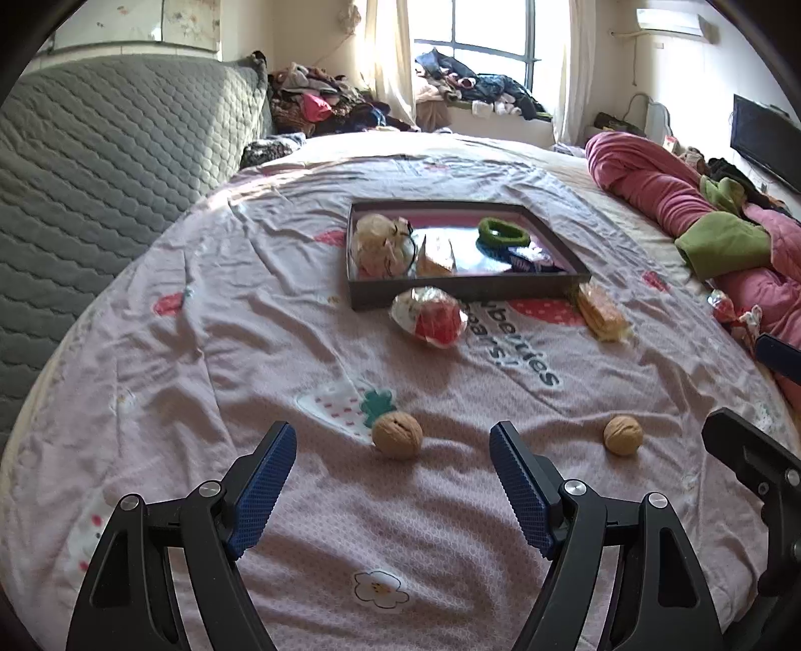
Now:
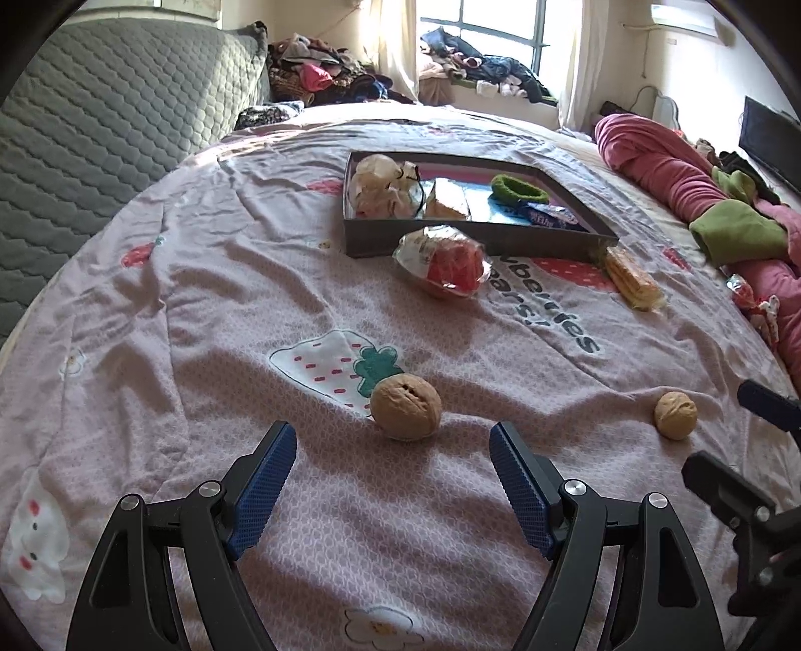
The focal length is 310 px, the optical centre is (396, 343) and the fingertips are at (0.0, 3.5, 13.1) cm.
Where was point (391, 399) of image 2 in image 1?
[385, 430]
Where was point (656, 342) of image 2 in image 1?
[616, 371]
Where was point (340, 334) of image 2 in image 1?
[348, 381]
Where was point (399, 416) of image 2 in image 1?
[391, 442]
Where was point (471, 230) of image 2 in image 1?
[454, 284]
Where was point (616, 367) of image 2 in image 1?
[571, 397]
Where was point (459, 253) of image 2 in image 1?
[439, 313]
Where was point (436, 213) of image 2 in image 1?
[425, 269]
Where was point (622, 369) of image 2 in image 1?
[576, 399]
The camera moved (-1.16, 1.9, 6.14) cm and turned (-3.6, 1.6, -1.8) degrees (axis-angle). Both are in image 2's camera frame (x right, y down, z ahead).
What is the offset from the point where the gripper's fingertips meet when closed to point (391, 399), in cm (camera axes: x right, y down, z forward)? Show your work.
Same point in image 1: (385, 430)
Lens distortion: small
Corrected for the turn = (385, 430) rotated by (3.6, -1.6, 1.8) degrees = (374, 409)
Disparity in x = 374 - 391 = -17 px
Pixels from centre = 374 - 396 = -22 px
Depth = (focal length × move right - pixels from centre × move ahead) / disparity = (310 × (-1.16) - (-22) × 6.14) / (-17) = (-359.6 - (-135.08)) / (-17) = -224.52 / (-17) = 13.2 cm
Right of the camera = (x - centre x) × depth / focal length = (391 - 396) × 13.2 / 310 = -0.2 cm
Down from the camera = (y - centre y) × depth / focal length = (399 - 343) × 13.2 / 310 = 2.4 cm
Offset = (right, down, depth) - fingertips = (-0.2, 2.4, 13.2) - (0.0, 3.5, 13.1) = (-0.2, -1.1, 0.1) cm
Between the fingers? maybe
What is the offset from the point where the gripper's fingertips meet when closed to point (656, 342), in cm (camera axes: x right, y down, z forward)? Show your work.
Same point in image 1: (616, 371)
Lens distortion: too large to triangulate
Depth ≈ 19.2 cm
Right of the camera ≈ 21.9 cm
Down from the camera ≈ -0.1 cm
Offset = (right, down, depth) - fingertips = (21.9, -0.1, 19.2) - (0.0, 3.5, 13.1) = (21.9, -3.6, 6.1) cm
Between the fingers? no
